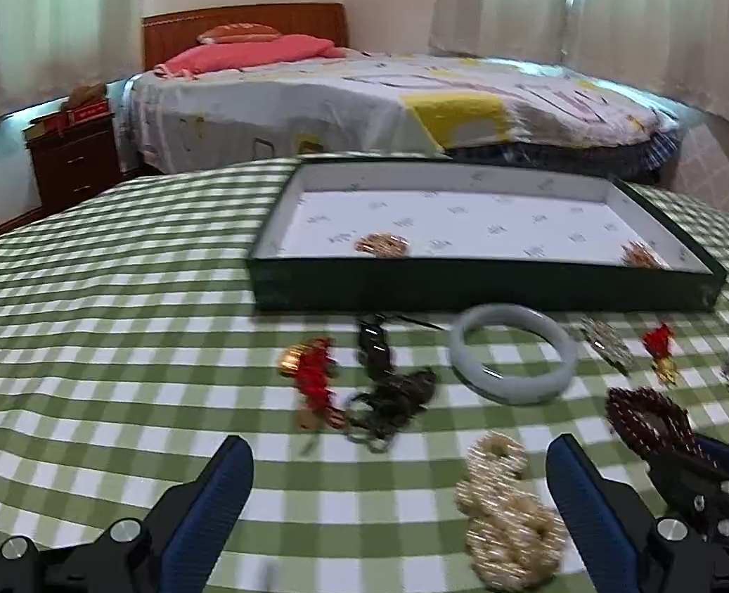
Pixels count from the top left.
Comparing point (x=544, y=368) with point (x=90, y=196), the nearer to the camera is point (x=544, y=368).
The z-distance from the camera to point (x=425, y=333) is 0.23 meters.
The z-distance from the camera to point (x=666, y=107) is 1.31 meters.
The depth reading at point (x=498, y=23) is 1.66 meters.
